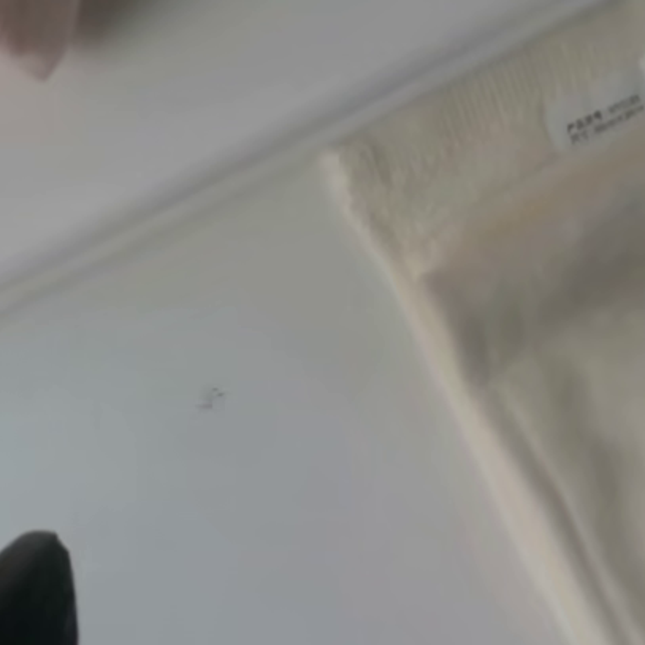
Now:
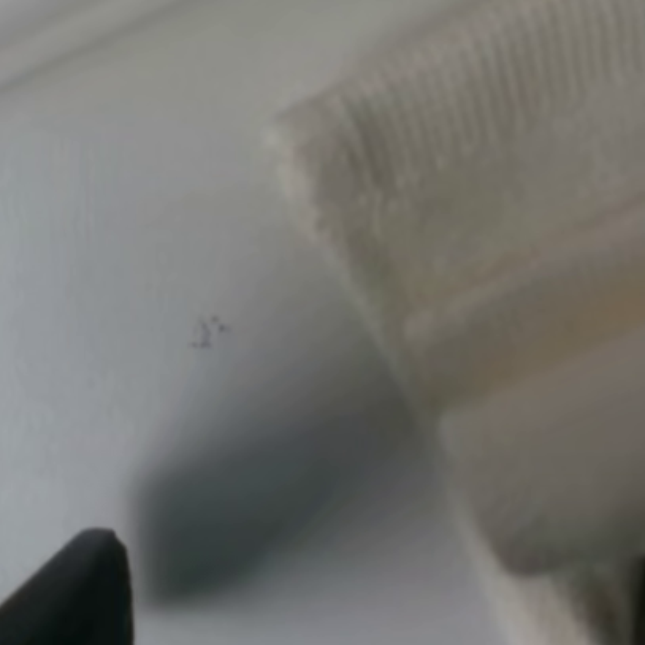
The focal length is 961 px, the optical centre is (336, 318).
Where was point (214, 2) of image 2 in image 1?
[198, 218]
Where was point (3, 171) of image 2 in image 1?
[83, 313]
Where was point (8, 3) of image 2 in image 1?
[91, 225]
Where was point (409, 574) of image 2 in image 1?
[324, 547]
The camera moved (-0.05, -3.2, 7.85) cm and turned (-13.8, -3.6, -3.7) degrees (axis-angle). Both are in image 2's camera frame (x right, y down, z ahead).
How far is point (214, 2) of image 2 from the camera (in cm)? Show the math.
Match in image 1: (198, 218)
Lens distortion: small
Without the rotation = (198, 218) rotated by (13.8, 3.6, 3.7) degrees = (268, -33)
Parallax in x = 268 - 214 = 54 px
Pixels from centre = 268 - 336 = -68 px
Depth = (focal length · move right - pixels from centre · move ahead) / parallax = (961 · (-0.05) - (-68) · 7.85) / 54 = (-48.05 - (-533.8)) / 54 = 485.75 / 54 = 9.0 cm
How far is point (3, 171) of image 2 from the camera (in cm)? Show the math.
Match in image 1: (83, 313)
Lens distortion: small
Without the rotation = (83, 313) rotated by (13.8, 3.6, 3.7) degrees = (148, 64)
Parallax in x = 148 - 3 = 145 px
Pixels from centre = 148 - 336 = -188 px
Depth = (focal length · move right - pixels from centre · move ahead) / parallax = (961 · (-0.05) - (-188) · 7.85) / 145 = (-48.05 - (-1475.8)) / 145 = 1427.75 / 145 = 9.8 cm
